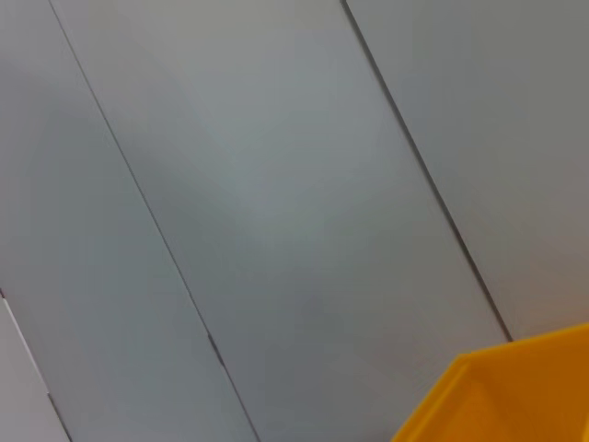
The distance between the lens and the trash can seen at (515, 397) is 468mm.
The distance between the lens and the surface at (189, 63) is 650mm.
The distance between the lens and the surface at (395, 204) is 563mm.
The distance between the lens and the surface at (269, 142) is 622mm.
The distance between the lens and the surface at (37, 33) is 766mm.
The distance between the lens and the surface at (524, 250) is 504mm.
